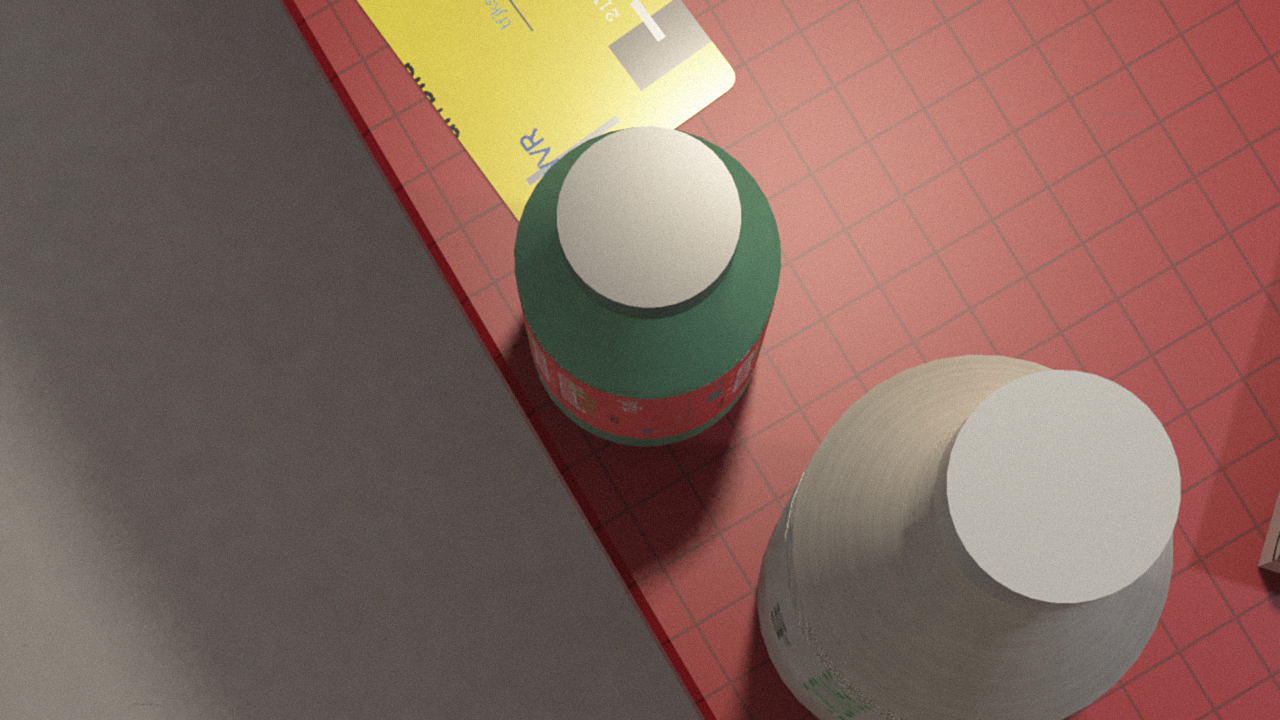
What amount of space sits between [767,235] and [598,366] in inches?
1.46

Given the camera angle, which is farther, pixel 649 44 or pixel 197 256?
pixel 197 256

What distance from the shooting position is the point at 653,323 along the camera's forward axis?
20.70 inches

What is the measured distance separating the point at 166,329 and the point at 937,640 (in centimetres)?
84.7

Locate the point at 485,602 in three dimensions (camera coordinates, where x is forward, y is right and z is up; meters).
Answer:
(1.260, -0.062, -0.097)

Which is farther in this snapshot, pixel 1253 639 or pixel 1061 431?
pixel 1253 639

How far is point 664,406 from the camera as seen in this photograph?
0.569m

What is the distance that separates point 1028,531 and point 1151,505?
1.6cm

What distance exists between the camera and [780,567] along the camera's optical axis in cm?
53.1

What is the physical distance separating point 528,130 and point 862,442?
0.182m

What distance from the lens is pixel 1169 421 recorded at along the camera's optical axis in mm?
635

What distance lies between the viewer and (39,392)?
127.1 centimetres

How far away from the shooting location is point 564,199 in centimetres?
51.0

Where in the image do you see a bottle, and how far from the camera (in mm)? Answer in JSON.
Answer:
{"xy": [646, 283], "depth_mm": 508}

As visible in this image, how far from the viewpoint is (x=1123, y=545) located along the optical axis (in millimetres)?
400

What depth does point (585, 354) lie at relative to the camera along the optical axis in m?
0.540

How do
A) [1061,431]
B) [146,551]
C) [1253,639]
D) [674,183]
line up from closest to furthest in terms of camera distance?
[1061,431]
[674,183]
[1253,639]
[146,551]

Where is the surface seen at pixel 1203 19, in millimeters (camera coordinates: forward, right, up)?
(647, 116, 70)
